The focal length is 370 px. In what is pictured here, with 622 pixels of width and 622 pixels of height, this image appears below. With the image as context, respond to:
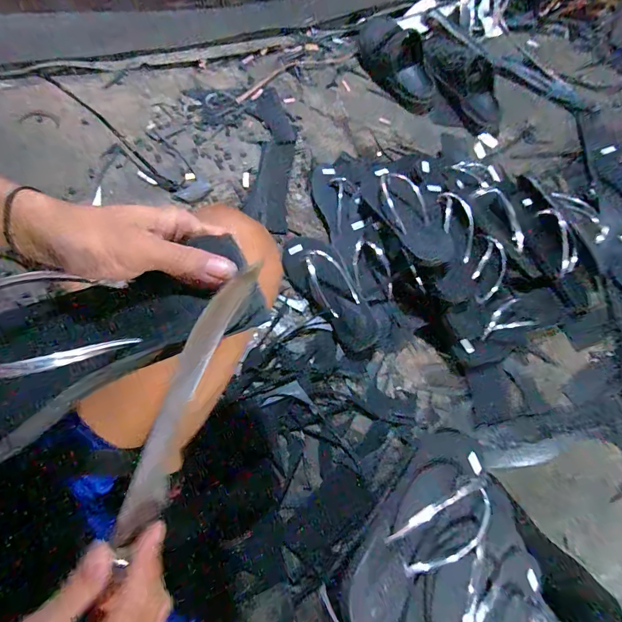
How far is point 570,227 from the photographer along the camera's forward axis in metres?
0.719

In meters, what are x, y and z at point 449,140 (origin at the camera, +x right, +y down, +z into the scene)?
(0.312, -0.384, 0.843)

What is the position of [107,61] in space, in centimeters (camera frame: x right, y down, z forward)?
(-45.0, -55.0, 82.1)

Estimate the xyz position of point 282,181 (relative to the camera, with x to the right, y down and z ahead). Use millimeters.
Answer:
(-61, -272, 787)

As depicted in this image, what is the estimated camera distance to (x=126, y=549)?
0.256m

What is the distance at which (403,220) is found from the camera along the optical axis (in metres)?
0.674

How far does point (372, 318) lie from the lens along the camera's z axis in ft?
2.212

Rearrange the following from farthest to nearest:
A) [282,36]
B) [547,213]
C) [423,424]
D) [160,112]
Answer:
[282,36], [160,112], [547,213], [423,424]

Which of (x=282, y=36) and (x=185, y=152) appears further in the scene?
(x=282, y=36)

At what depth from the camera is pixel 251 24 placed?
880 mm

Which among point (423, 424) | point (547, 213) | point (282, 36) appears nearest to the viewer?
point (423, 424)

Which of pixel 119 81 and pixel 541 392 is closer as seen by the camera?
pixel 541 392

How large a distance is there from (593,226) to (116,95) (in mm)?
1014

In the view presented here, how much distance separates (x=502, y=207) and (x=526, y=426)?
397 mm

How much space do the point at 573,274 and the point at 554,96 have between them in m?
0.495

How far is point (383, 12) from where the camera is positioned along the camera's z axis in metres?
0.967

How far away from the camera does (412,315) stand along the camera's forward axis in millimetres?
676

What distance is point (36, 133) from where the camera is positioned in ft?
2.470

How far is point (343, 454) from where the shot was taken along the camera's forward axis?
1.903ft

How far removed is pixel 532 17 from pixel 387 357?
39.99 inches

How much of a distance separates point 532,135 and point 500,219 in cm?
29.8

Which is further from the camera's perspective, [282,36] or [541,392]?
[282,36]

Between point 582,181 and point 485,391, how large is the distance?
514mm
